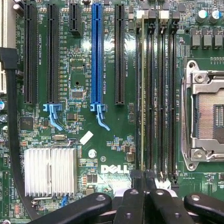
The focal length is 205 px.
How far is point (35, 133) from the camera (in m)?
0.190
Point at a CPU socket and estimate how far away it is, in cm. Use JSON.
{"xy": [223, 116], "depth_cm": 19.0}
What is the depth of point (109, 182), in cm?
19.1
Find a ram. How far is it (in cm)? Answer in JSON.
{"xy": [143, 94], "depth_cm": 18.6}
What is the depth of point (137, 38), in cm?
19.0
